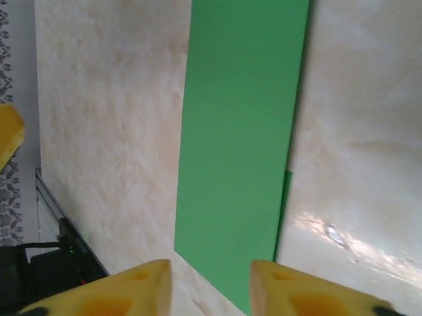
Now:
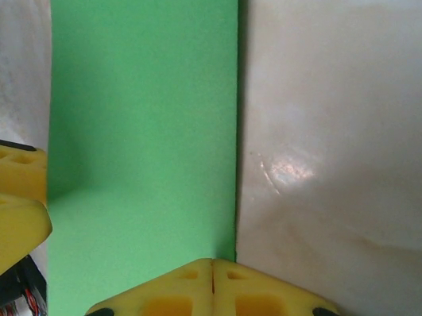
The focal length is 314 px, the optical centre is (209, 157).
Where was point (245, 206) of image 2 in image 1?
[300, 142]
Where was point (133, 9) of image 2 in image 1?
[247, 52]
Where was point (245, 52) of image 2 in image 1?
[305, 69]
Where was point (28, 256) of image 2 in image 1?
[88, 251]
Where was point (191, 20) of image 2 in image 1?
[280, 56]
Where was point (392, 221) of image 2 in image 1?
[365, 130]
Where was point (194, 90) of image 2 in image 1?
[277, 87]
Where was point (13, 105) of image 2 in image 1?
[120, 118]
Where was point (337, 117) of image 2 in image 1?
[343, 91]
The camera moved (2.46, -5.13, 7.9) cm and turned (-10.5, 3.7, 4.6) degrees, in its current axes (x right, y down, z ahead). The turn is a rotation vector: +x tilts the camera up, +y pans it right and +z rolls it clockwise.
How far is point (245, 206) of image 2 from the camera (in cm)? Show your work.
Match in image 1: (300, 142)
Lens distortion: small
Without the rotation = (300, 142) rotated by (10.5, -3.7, -4.6) degrees = (277, 77)
Disparity in y = 77 - 206 = -129 px
Pixels from centre = 77 - 157 = -80 px
Depth = (focal length * move down - pixels from centre * move ahead) / disparity = (314 * (-5.13) - (-80) * 7.9) / (-129) = (-1610.82 - (-632)) / (-129) = -978.82 / (-129) = 7.6 cm
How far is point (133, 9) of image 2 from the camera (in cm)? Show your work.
Match in image 1: (247, 52)
Lens distortion: small
Without the rotation = (247, 52) rotated by (10.5, -3.7, -4.6) degrees = (217, -18)
Disparity in x = 217 - 133 = 84 px
Pixels from centre = 217 - 209 = 8 px
Depth = (focal length * move right - pixels from centre * move ahead) / disparity = (314 * 2.46 - 8 * 7.9) / 84 = (772.44 - 63.2) / 84 = 709.24 / 84 = 8.4 cm
